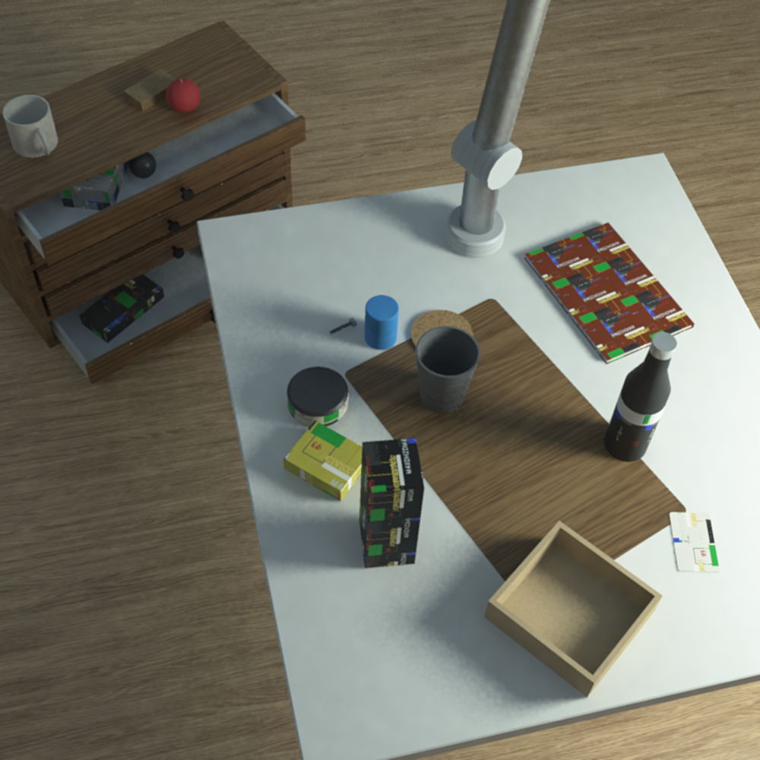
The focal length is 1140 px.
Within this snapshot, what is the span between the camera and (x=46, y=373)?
2.50 meters

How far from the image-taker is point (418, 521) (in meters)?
1.37

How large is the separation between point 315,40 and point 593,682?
232.1cm

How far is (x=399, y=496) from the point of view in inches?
51.87

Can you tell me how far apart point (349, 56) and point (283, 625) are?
6.975 feet

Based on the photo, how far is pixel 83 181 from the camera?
89.57 inches

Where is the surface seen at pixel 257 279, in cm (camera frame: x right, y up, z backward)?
(-18.7, 15.3, -173.5)

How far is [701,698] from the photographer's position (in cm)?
212.2

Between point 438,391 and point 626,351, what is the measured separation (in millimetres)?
310

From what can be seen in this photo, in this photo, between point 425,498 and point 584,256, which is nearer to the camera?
point 425,498

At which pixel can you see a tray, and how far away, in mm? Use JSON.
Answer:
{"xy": [572, 607], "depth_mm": 1433}

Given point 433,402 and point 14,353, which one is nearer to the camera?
point 433,402

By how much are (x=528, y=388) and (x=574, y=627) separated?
36.6cm

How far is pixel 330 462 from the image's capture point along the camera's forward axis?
1519 mm

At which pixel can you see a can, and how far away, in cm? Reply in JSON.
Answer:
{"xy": [318, 396], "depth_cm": 157.0}

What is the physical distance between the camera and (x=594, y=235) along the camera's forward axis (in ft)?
5.90

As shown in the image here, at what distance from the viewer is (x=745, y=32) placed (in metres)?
3.29

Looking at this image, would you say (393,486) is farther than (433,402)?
No

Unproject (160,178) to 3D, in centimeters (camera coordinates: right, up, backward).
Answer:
(-45.5, 41.9, -236.9)
